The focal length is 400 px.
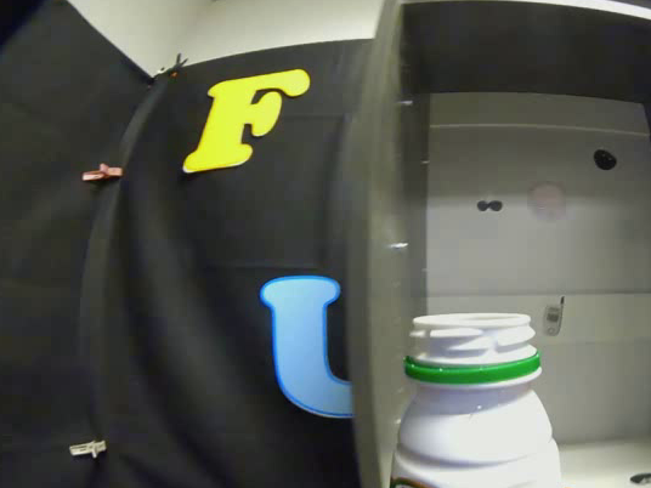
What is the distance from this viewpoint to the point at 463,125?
22.65 inches

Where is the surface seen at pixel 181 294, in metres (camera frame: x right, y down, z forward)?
(-0.339, 0.110, 0.854)

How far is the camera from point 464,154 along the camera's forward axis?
561mm

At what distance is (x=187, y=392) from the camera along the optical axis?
0.791m

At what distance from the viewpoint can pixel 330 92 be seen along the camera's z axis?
2.985 ft

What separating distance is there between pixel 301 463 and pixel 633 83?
98.7cm

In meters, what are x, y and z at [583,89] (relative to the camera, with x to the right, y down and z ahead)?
(0.377, -0.314, 0.491)

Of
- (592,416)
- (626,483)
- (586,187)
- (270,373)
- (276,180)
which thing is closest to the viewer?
(626,483)

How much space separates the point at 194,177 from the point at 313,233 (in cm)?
38.9

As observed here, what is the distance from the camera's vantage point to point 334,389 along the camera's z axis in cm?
69.3

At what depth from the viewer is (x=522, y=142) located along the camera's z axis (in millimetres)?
535

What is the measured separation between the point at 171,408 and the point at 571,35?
106.0 centimetres

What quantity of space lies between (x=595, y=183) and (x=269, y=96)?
31.76 inches

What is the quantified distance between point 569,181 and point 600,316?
0.238 meters

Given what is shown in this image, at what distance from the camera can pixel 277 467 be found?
2.268 ft

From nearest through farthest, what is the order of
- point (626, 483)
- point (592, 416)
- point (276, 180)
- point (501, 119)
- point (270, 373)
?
point (626, 483) → point (592, 416) → point (501, 119) → point (270, 373) → point (276, 180)

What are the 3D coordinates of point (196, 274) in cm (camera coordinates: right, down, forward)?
(-29.9, 6.4, 85.6)

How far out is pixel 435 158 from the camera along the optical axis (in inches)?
22.63

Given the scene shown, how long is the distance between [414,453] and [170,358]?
0.861 metres

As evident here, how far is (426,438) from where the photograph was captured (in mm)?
85

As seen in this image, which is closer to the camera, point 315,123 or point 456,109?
point 456,109

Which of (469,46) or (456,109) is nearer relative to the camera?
(469,46)

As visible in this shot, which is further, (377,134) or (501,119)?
(501,119)
